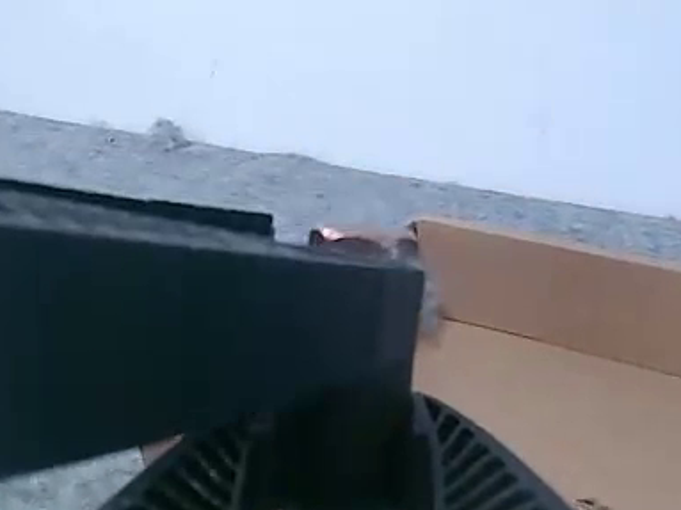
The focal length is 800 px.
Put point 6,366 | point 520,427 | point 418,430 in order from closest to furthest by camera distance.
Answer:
point 6,366
point 418,430
point 520,427

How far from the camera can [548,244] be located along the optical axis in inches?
11.43

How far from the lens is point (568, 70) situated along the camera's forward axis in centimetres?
40.6

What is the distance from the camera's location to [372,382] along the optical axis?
0.11 metres

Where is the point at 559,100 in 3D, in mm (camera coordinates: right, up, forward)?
(115, 82, 414)

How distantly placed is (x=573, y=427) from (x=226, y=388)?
0.626ft

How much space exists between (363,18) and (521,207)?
5.47 inches

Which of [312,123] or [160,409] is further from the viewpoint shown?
[312,123]

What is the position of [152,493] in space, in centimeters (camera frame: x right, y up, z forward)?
(-2.2, -2.8, 9.6)

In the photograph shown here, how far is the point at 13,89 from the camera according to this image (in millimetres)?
609

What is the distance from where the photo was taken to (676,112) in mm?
389

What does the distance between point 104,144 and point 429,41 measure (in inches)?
9.15

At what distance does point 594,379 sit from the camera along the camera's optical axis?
278mm

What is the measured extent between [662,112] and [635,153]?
2.5 cm

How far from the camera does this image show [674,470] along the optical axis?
23.5 cm

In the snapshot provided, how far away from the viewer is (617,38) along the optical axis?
389 millimetres

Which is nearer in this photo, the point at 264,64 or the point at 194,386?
the point at 194,386

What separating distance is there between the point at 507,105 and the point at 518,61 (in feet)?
0.08

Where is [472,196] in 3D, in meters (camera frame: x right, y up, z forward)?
(0.074, 0.033, 0.443)

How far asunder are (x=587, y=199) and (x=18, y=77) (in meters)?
0.42

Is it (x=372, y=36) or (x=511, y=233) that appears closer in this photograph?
(x=511, y=233)

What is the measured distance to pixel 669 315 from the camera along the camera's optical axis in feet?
0.90

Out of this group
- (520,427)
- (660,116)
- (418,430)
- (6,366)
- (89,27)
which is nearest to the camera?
(6,366)
